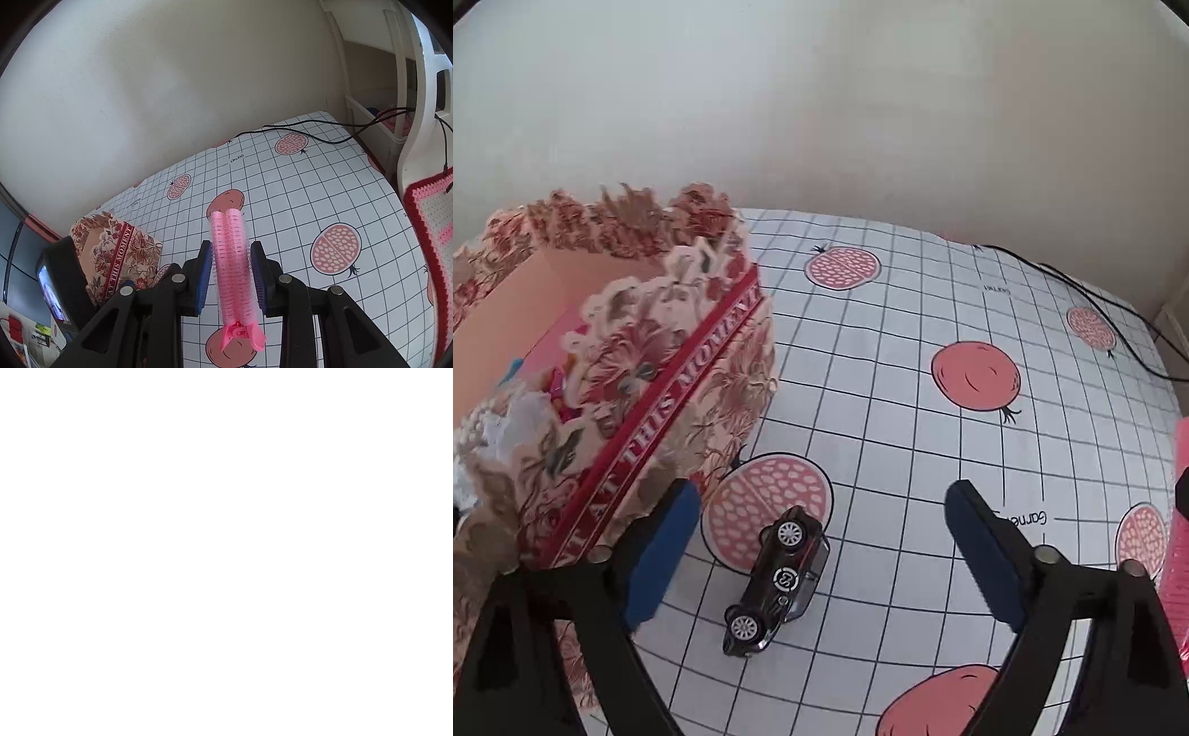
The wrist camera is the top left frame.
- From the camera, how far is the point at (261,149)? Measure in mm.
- 339 millimetres.
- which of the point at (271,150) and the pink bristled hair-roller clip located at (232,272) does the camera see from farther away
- The point at (271,150).
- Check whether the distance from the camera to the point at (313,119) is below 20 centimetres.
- No.
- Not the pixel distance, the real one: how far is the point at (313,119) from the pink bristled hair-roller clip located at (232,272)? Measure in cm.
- 36.4 centimetres.
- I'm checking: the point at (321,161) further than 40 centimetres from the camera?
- No.
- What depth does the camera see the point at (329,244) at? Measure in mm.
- 184 millimetres.
